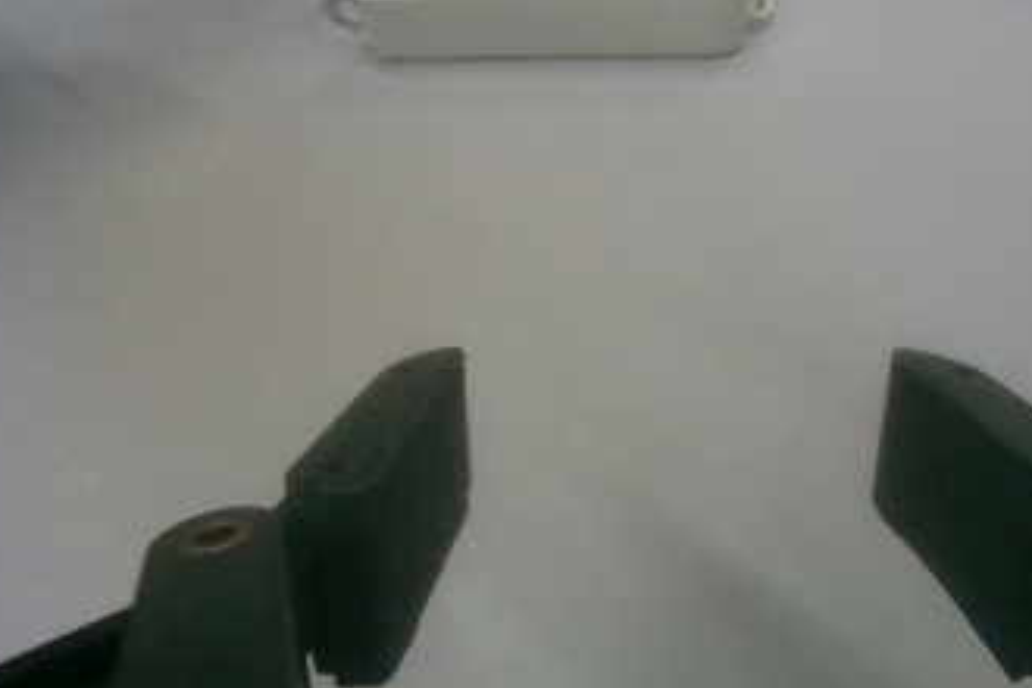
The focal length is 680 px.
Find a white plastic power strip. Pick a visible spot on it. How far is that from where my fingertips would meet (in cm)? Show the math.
Where the fingertips would meet: at (668, 386), depth ≈ 11.2 cm
White plastic power strip: at (439, 14), depth ≈ 28.0 cm
Forward = object depth − fingertip depth = 28.0 − 11.2 = 16.8 cm
Right of the fingertips ≈ -8.1 cm
Down from the fingertips ≈ -14.4 cm
Straight-line distance = √(forward² + right² + down²) = √(16.8² + (-8.1)² + (-14.4)²) = 23.6 cm
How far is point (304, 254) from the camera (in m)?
0.23
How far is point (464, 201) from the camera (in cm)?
23.3
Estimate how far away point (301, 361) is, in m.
0.20
